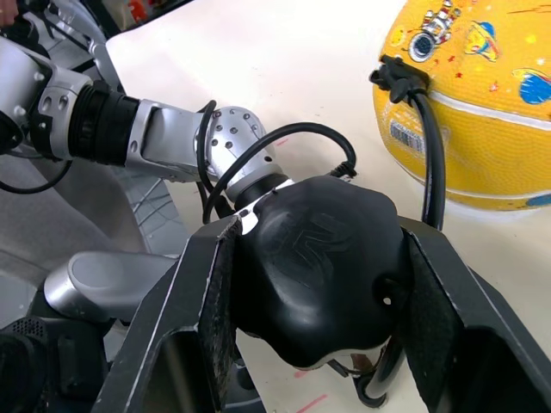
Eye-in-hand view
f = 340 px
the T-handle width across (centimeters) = 4
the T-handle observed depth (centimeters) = 7
